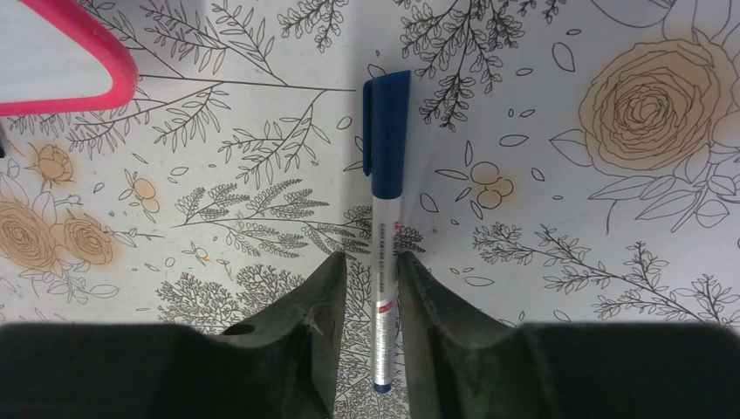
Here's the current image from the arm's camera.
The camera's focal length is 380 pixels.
Q1. What's the actual width across the blue cap at [387, 89] in metres? Digits only.
A1. 0.015

Q2. How big is the blue cap at [387, 89] along its longest side in metres? Digits only.
A2. 0.041

